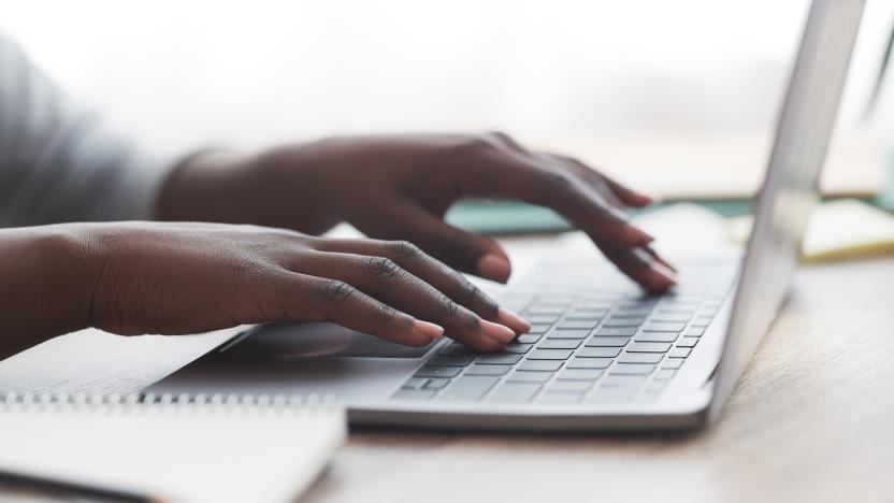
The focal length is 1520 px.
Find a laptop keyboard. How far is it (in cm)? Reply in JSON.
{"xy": [584, 339], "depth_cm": 59.2}
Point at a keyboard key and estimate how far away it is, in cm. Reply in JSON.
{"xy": [469, 388], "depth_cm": 53.4}
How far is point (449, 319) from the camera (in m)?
0.578
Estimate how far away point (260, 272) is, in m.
0.587
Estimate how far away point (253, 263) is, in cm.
59.1
